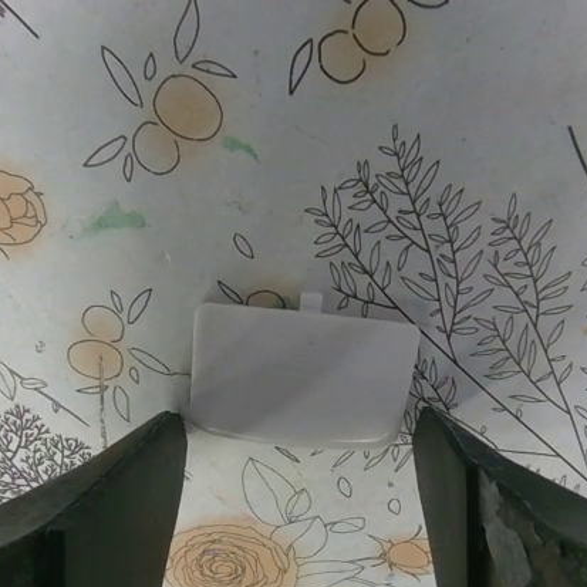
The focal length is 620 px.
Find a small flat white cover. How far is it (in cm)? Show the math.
Location: (304, 370)
Endpoints: (192, 356), (411, 383)
Size in the image = sqrt((411 - 192)^2 + (383 - 356)^2) = 221 px
Actual size: about 4.9 cm
Depth = focal length * actual size / size in the image = 620 * 4.9 / 221 = 13.7 cm
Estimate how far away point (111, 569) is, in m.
0.09
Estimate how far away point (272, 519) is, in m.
0.17
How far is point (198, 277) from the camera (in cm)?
13.1
